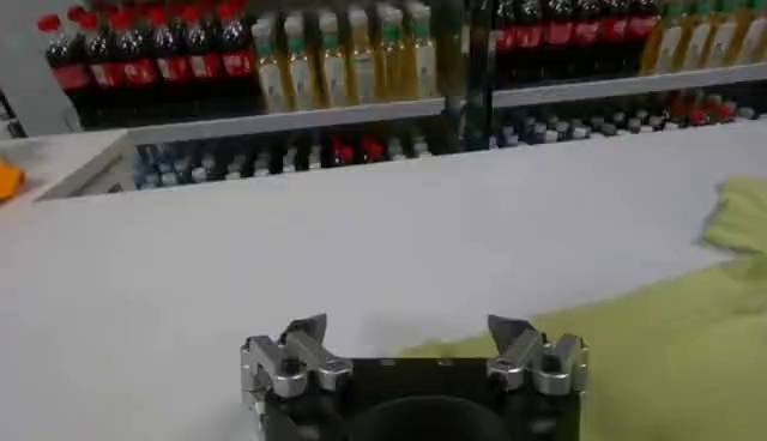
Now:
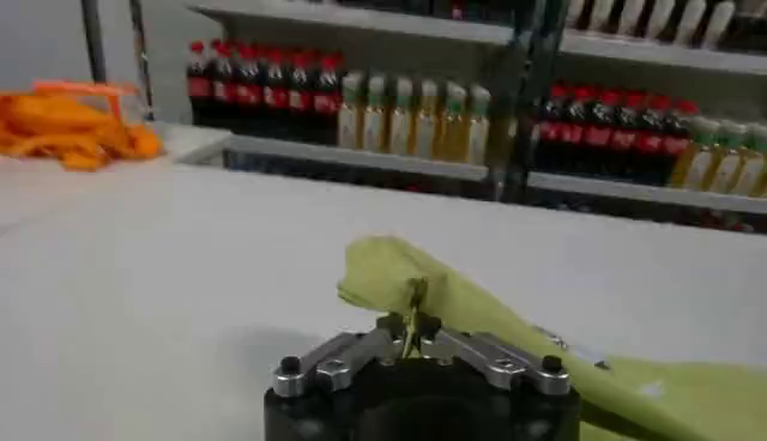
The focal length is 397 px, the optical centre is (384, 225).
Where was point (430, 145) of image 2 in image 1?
[374, 86]
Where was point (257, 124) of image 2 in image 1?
[162, 106]
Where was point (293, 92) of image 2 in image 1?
[194, 58]
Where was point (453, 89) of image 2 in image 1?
[386, 11]
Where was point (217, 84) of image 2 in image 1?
[95, 67]
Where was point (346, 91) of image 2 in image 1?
[259, 42]
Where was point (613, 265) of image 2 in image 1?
[646, 209]
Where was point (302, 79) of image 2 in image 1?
[200, 38]
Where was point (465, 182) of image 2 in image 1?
[422, 119]
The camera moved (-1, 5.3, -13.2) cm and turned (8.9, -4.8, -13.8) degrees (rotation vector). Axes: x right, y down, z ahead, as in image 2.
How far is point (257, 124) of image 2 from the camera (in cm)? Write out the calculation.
Match in image 1: (162, 106)
Lens distortion: small
With the camera's turn undone = (162, 106) rotated by (-8.9, 4.8, 13.8) degrees = (236, 132)
Disparity in x = 236 - 257 = -21 px
Pixels from centre = 236 - 384 = -148 px
Depth = (focal length · move right - pixels from centre · move ahead) / disparity = (397 · (-1) - (-148) · (-13.2)) / (-21) = (-397 - 1953.6) / (-21) = -2350.6 / (-21) = 111.9 cm
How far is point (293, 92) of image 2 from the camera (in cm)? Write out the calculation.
Match in image 1: (194, 58)
Lens distortion: small
With the camera's turn undone = (194, 58) rotated by (-8.9, 4.8, 13.8) degrees = (276, 98)
Disparity in x = 276 - 293 = -17 px
Pixels from centre = 276 - 384 = -108 px
Depth = (focal length · move right - pixels from centre · move ahead) / disparity = (397 · (-1) - (-108) · (-13.2)) / (-17) = (-397 - 1425.6) / (-17) = -1822.6 / (-17) = 107.2 cm
